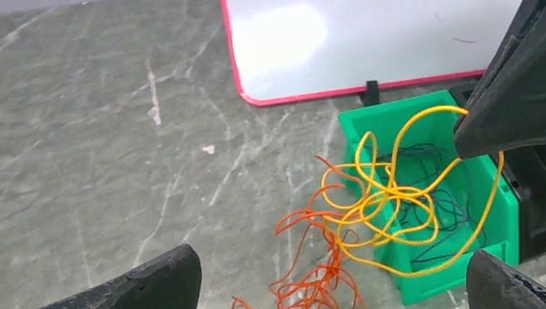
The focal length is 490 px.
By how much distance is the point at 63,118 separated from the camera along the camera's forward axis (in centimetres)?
57.7

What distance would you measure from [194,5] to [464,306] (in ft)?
1.65

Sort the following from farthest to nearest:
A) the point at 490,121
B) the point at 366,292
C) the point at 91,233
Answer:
the point at 91,233 → the point at 366,292 → the point at 490,121

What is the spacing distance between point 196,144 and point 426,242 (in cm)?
26.4

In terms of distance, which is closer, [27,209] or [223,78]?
[27,209]

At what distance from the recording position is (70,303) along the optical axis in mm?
104

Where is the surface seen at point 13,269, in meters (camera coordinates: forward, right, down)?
(0.474, -0.230, 0.105)

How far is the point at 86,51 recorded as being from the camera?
0.64m

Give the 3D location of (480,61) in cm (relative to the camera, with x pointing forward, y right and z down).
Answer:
(55.5, 24.2, -11.0)

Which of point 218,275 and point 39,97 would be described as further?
point 39,97

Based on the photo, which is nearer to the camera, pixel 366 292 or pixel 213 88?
pixel 366 292

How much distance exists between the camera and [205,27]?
65.7 centimetres

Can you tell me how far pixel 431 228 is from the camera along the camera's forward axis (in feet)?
1.55

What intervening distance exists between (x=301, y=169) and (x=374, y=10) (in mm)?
196

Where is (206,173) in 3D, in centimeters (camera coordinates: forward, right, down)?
(52.7, -6.6, 2.1)

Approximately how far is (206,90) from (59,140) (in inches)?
6.39

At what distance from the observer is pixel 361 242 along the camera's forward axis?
1.544 feet

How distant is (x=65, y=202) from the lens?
1.684 feet

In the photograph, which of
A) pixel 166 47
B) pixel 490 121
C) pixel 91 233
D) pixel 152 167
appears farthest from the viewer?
pixel 166 47

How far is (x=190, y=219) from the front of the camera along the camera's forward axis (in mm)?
496

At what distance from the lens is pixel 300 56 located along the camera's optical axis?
1.823ft

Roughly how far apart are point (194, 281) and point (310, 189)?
1.214 ft

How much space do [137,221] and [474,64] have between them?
407 mm
